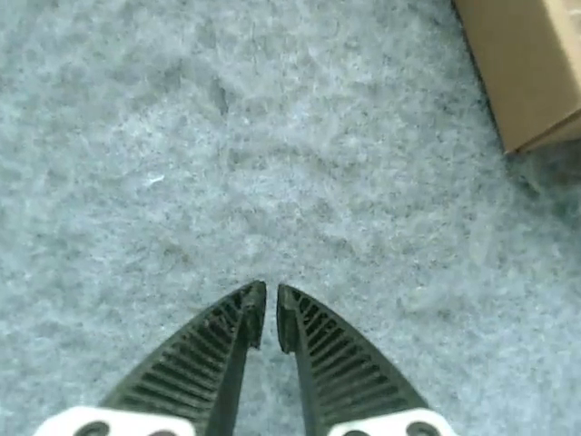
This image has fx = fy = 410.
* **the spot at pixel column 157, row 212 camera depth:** 14.1 centimetres
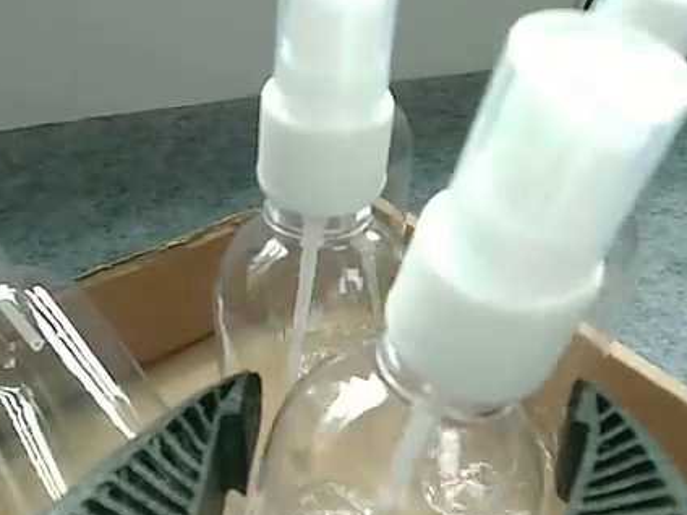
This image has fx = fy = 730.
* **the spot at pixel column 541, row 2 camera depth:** 46.3 centimetres
